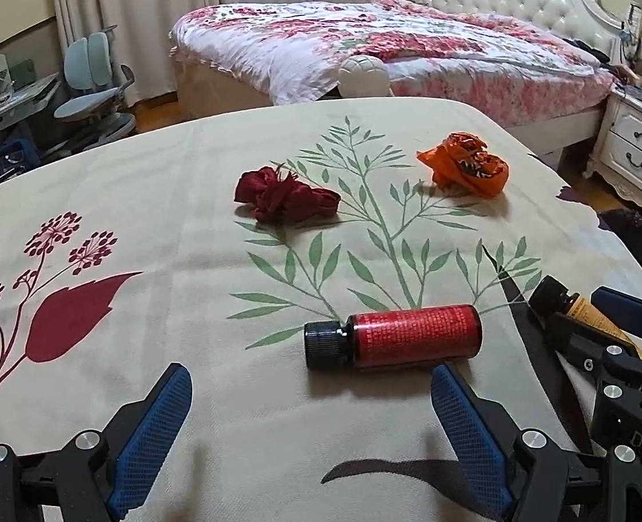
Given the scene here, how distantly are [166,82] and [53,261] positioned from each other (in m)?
2.754

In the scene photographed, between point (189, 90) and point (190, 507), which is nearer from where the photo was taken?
point (190, 507)

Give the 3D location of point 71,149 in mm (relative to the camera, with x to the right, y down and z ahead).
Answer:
(-1601, -742, 1788)

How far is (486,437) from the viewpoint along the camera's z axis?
7.4 cm

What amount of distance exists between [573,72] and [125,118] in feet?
8.236

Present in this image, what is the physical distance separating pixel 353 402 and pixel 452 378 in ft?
0.147

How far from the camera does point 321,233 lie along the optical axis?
202 millimetres

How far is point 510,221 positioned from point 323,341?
0.162 m

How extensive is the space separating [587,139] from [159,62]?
2.925m

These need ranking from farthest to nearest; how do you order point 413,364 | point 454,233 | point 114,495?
point 454,233 → point 413,364 → point 114,495

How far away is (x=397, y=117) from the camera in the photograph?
33.9cm

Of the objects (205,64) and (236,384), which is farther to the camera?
(205,64)

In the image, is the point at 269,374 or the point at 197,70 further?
the point at 197,70

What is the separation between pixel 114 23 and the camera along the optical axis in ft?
5.872

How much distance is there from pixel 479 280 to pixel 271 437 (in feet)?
0.424

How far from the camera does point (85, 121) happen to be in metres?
1.977

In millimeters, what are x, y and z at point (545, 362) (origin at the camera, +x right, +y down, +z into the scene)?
(106, 46, 137)

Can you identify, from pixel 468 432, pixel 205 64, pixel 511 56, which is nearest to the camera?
pixel 468 432

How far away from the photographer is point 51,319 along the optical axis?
0.525ft

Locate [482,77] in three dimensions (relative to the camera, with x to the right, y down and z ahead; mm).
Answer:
(395, -452, 718)

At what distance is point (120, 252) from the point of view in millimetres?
199

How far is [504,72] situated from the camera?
2.500ft

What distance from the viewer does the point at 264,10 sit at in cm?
161.1
